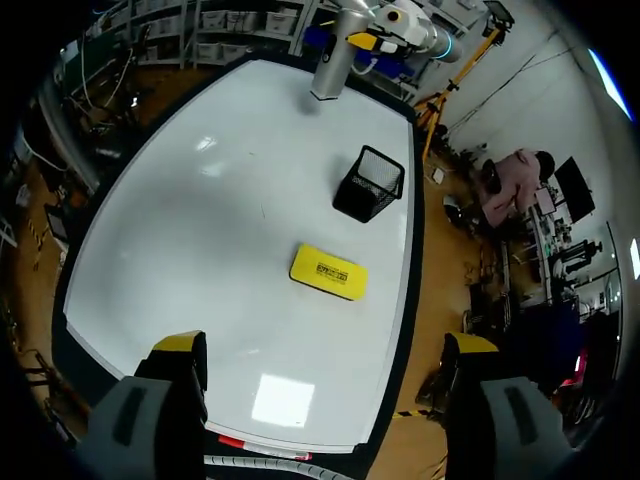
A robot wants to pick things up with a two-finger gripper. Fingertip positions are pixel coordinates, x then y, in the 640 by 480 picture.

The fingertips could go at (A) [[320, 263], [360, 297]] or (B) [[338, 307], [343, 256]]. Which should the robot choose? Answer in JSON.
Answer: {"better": "B", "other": "finger_hits_object"}

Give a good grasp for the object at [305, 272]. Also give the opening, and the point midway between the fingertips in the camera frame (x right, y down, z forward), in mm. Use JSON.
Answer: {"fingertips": [[320, 298], [335, 254]], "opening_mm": 72, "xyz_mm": [4, 46, 309]}

